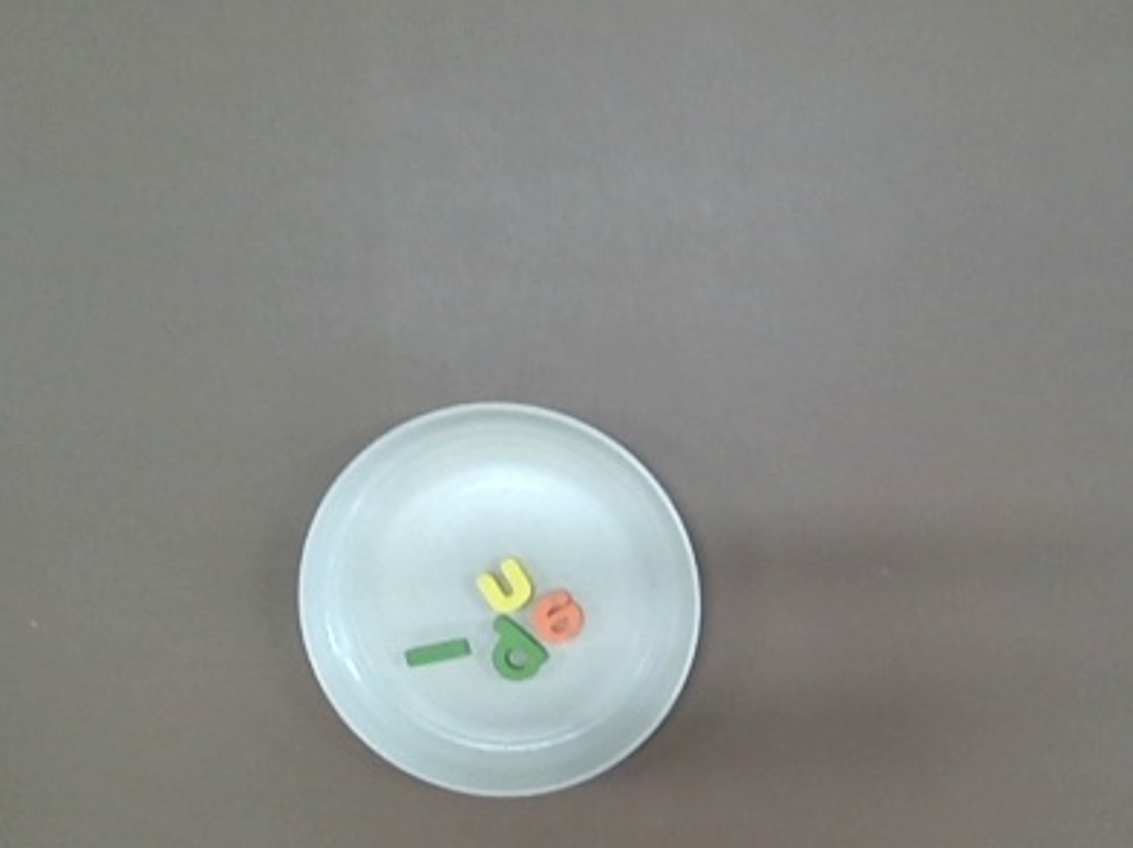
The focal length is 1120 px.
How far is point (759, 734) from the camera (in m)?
0.590
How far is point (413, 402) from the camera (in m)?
0.556
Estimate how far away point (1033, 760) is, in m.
0.591
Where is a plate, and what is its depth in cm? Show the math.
Location: (497, 558)
Edge pixels: (301, 599), (699, 599)
Apparent span = 699 - 301 = 398 px
Real span ≈ 19.7 cm
Distance = focal length × real span / apparent span = 1120 × 19.7 / 398 = 55.4 cm
